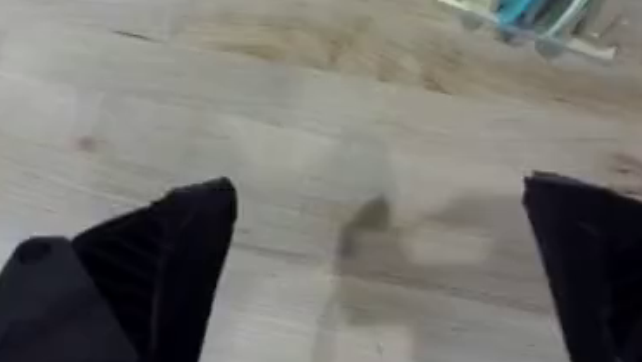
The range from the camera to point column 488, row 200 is 43 centimetres.
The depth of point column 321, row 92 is 45 centimetres.
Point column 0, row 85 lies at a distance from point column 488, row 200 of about 36 centimetres.
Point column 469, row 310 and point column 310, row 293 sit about 11 centimetres from each other.
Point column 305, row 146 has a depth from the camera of 45 centimetres.
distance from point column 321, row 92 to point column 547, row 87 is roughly 16 centimetres
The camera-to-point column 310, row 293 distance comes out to 44 centimetres.
